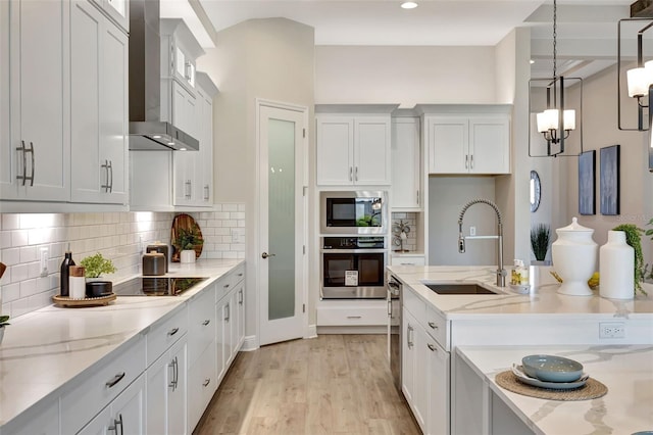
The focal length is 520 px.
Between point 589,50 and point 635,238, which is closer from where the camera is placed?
point 635,238

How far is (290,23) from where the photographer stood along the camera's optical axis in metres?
5.33

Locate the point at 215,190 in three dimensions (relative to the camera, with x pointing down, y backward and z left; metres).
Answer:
(-0.27, -5.16, 1.11)

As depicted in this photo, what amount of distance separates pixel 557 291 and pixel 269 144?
126 inches

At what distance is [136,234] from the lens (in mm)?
3906

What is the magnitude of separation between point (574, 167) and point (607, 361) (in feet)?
24.0

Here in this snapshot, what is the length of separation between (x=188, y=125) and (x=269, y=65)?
1484mm

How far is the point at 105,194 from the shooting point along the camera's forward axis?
2.32 metres

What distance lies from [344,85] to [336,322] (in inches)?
110

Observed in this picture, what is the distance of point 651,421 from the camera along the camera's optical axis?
1332 millimetres

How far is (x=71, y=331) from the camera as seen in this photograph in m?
1.99

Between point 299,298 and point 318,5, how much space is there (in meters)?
2.92

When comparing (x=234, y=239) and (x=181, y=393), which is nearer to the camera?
(x=181, y=393)

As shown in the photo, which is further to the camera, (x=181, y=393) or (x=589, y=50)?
(x=589, y=50)

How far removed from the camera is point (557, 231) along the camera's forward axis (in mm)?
2791

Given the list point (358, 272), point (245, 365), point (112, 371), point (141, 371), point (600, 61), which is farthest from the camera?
point (600, 61)

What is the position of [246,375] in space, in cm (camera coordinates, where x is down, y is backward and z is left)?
(132, -432, 67)

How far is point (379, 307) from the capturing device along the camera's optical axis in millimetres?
5660

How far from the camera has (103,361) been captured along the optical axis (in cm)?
166

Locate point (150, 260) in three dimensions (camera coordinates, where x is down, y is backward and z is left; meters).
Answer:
(0.32, -3.75, 1.28)

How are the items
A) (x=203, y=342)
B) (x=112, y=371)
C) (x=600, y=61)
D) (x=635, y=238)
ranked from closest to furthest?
(x=112, y=371)
(x=635, y=238)
(x=203, y=342)
(x=600, y=61)

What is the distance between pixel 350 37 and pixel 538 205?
4863mm

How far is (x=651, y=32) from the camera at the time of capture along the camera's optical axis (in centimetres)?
566
